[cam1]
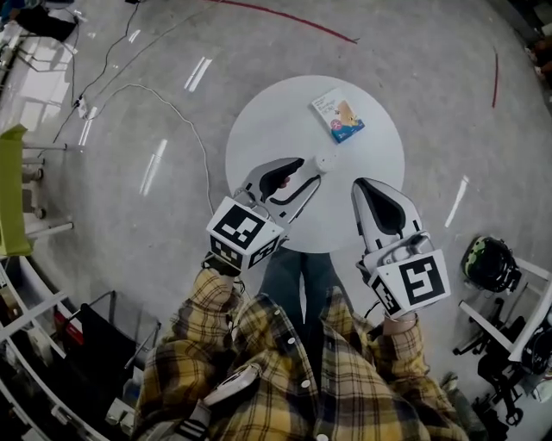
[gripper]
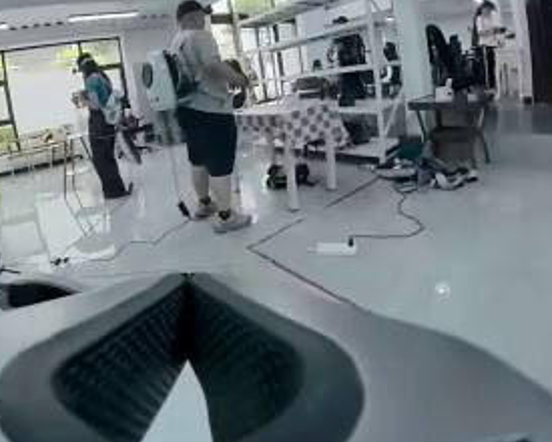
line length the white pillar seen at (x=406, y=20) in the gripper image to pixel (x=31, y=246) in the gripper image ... 3.93 m
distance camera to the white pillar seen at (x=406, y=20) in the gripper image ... 2.50 m
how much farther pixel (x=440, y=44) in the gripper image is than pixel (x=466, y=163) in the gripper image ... 0.59 m
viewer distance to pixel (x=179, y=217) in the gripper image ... 2.45 m
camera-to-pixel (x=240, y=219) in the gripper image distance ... 2.22 m
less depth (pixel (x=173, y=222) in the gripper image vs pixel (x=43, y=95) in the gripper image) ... pixel (x=173, y=222) in the gripper image
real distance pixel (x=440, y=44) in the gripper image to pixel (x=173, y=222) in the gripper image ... 3.61 m
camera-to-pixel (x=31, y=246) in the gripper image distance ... 2.01 m
